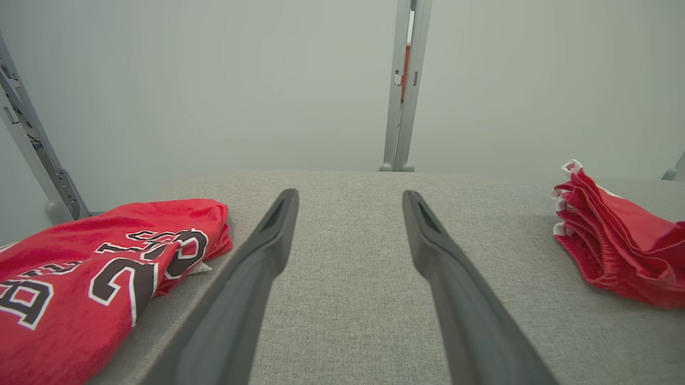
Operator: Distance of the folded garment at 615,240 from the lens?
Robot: approximately 22.3 cm
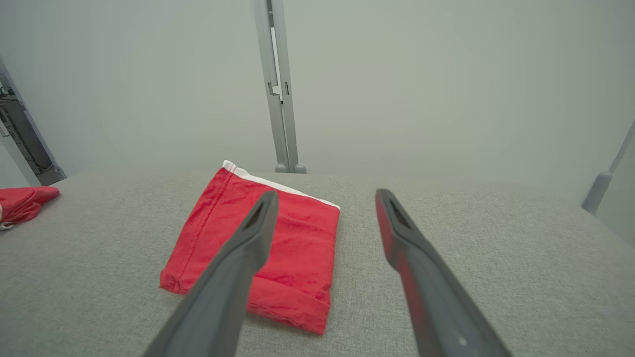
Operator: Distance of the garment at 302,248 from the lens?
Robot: approximately 25.3 cm
